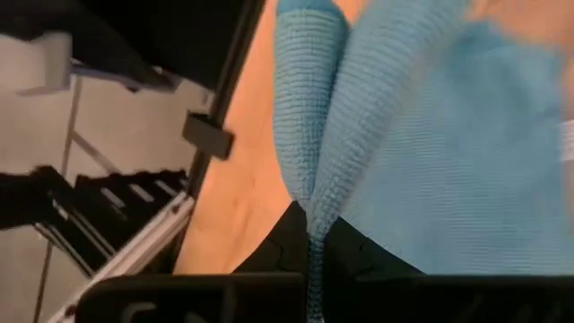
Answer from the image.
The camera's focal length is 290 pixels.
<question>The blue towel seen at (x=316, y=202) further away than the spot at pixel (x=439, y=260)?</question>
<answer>no</answer>
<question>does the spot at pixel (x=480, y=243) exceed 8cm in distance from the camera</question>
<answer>yes</answer>
